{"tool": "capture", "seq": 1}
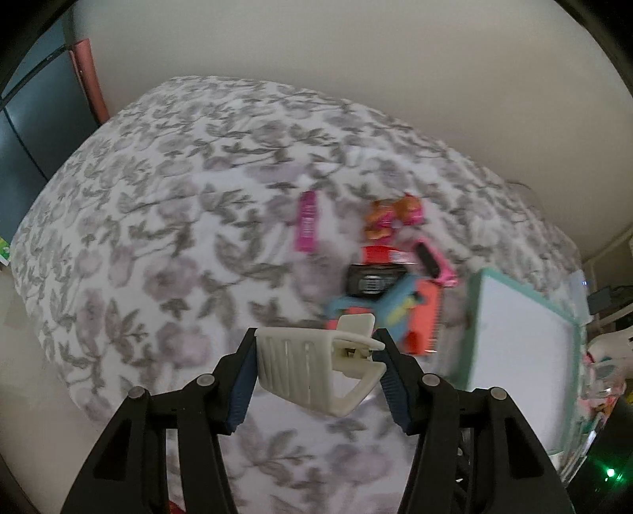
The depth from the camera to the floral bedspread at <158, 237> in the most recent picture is twenty-five centimetres.
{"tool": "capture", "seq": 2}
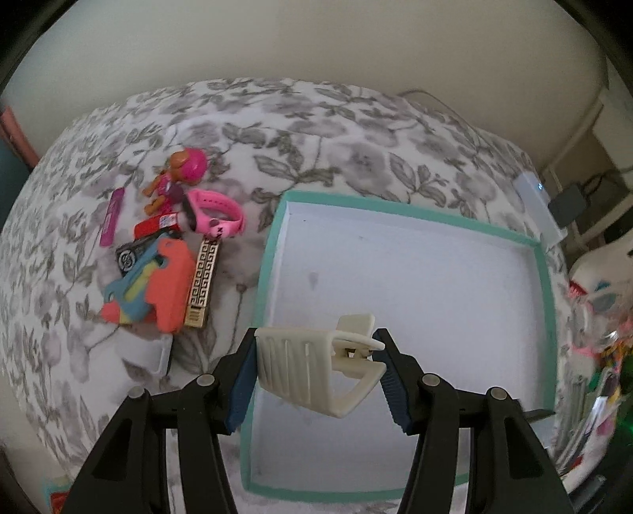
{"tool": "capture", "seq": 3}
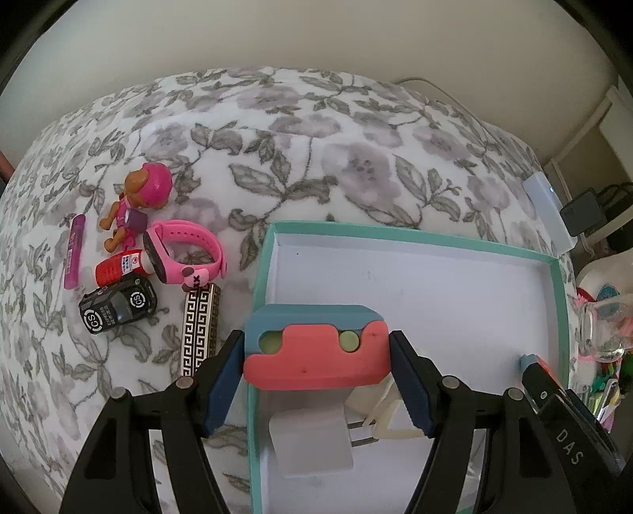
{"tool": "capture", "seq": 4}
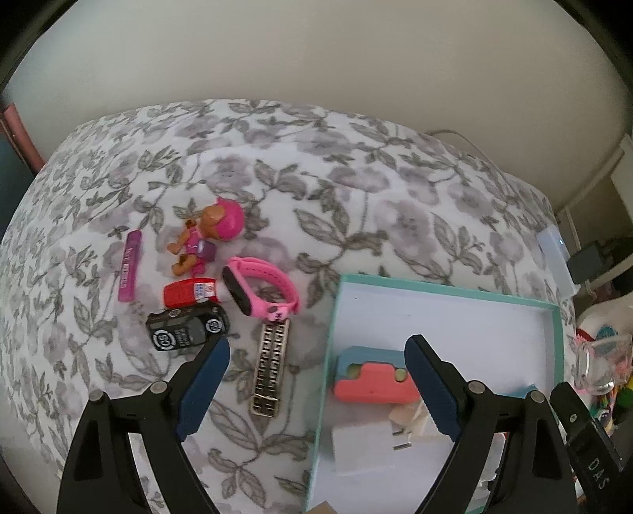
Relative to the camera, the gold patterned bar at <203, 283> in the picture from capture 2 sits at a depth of seventeen centimetres.
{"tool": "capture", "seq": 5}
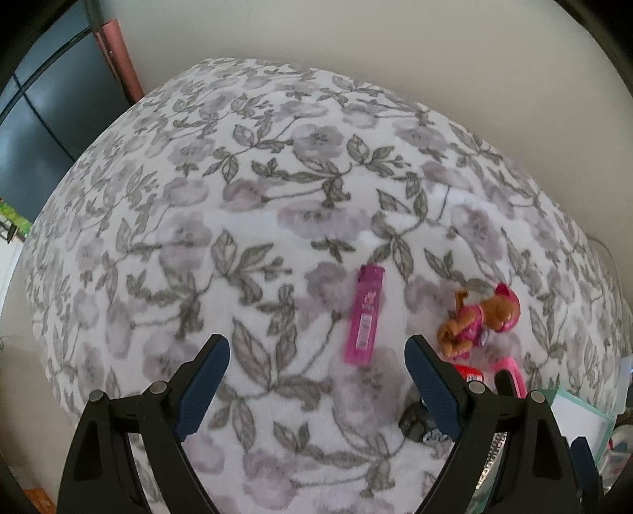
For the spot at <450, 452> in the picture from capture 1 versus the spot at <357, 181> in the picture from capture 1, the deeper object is the spot at <357, 181> in the picture from capture 1.
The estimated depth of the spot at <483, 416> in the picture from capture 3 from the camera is six centimetres.
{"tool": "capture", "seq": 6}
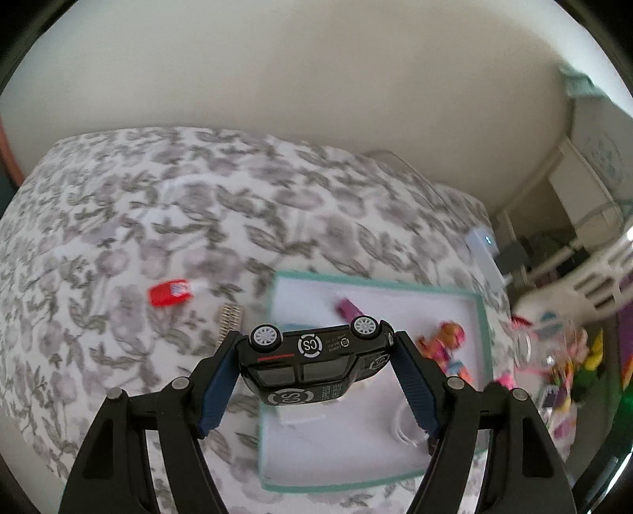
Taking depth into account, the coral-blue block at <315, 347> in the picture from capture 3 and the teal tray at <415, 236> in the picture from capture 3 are eleven centimetres apart.
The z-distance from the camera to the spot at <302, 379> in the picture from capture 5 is seventeen centimetres.
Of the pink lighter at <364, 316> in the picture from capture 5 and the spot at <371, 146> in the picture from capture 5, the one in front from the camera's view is the pink lighter at <364, 316> in the picture from capture 5.
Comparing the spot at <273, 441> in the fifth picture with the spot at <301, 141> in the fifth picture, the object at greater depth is the spot at <301, 141> in the fifth picture.
